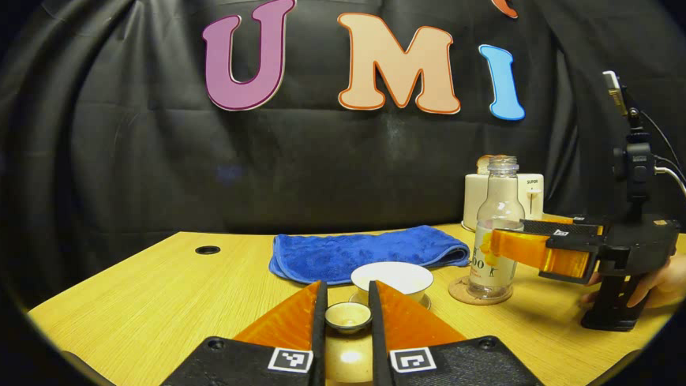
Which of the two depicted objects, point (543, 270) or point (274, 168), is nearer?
point (543, 270)

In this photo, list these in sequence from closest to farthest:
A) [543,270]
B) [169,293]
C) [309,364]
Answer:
[309,364] → [543,270] → [169,293]

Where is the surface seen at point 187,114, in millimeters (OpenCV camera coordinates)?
(-389, -214, 513)

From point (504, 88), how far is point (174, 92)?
37.57 inches

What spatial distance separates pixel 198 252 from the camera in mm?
427

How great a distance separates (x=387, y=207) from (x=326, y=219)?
15.5 centimetres

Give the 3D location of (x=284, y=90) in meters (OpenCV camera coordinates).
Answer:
(-0.136, -0.265, 0.524)

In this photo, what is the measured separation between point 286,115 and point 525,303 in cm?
59.5

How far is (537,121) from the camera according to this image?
0.640 meters

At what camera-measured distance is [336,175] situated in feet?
1.930

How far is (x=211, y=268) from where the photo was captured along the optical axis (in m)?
0.362

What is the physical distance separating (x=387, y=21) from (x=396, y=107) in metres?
0.291

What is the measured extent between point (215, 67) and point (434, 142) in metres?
0.597

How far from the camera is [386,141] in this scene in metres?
0.582

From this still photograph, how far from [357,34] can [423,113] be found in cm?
28.5

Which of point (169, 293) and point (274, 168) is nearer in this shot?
point (169, 293)

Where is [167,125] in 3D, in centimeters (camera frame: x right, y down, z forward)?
(-44.6, -18.5, 50.5)

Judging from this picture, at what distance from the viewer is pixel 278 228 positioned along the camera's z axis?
607 millimetres

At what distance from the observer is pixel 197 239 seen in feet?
1.699

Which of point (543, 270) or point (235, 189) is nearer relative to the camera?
point (543, 270)

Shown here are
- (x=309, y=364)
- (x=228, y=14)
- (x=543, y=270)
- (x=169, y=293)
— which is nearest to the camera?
(x=309, y=364)

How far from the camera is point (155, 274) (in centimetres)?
29.5

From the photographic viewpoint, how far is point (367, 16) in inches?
20.08
